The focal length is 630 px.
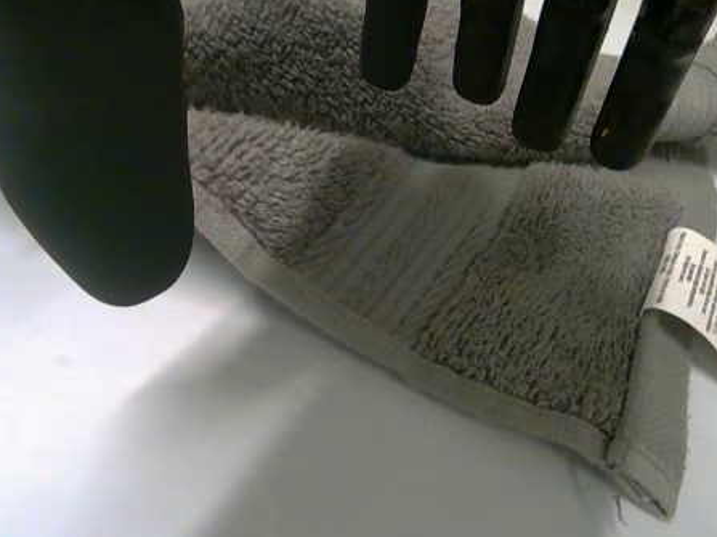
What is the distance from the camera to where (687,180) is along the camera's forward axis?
1.193 ft

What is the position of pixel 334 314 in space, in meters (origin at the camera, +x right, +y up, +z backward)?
(-0.010, -0.020, -0.273)

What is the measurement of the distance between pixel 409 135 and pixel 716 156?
22.8cm

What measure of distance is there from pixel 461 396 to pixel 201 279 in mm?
125

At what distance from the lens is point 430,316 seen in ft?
0.907

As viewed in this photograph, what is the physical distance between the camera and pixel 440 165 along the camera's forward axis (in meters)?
0.331

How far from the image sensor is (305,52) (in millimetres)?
302

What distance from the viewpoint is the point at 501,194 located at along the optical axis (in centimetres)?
32.4

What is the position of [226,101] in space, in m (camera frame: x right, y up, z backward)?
(-0.064, 0.082, -0.310)

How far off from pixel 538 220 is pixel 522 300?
5.2cm

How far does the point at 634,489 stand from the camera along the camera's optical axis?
242 mm

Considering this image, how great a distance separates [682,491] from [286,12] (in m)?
0.269

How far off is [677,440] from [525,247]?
107 millimetres

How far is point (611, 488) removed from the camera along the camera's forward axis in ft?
0.795

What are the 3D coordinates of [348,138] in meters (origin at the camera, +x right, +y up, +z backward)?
(-0.005, 0.066, -0.320)

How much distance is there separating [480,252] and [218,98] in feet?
0.484

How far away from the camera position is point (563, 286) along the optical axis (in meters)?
0.294

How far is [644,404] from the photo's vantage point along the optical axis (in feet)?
0.850

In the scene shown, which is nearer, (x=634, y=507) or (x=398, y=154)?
(x=634, y=507)
